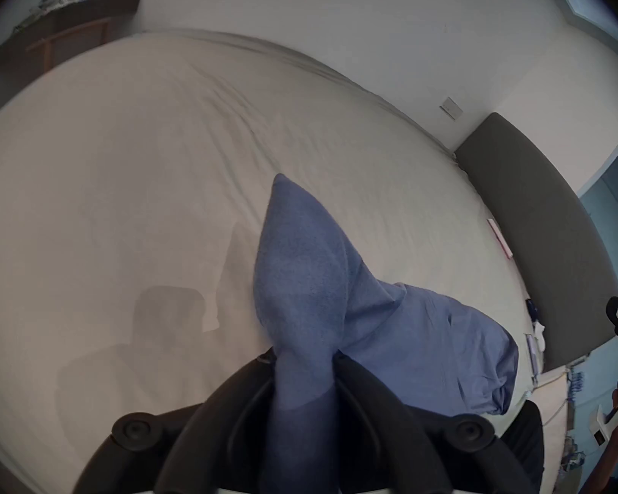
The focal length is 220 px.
Which is further into the scene, pixel (138, 124) or pixel (154, 103)?
pixel (154, 103)
Which is closer to where the photo was taken from, pixel (289, 73) or pixel (381, 275)?
pixel (381, 275)
Give me the depth of pixel (269, 169).
24.2 cm
